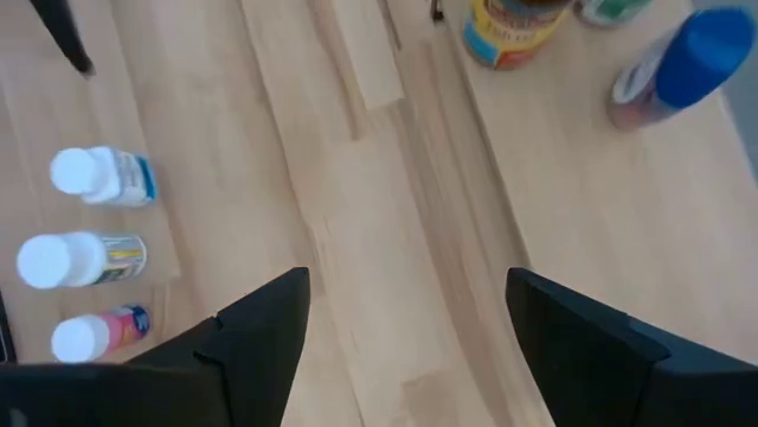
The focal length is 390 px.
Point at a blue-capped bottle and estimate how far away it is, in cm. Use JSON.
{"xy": [691, 61], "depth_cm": 24.5}
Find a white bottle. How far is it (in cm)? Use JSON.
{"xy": [101, 173], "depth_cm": 32.7}
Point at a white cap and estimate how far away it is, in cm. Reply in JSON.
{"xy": [79, 336], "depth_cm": 31.9}
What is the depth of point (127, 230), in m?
0.400
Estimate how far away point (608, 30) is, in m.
0.335
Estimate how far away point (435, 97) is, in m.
0.388
